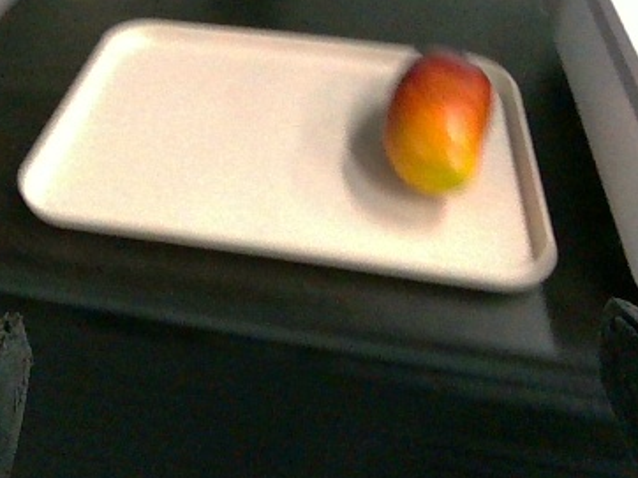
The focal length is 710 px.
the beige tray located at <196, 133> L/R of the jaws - left
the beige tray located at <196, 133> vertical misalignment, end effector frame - down: 0.15 m
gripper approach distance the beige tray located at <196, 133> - 0.34 m
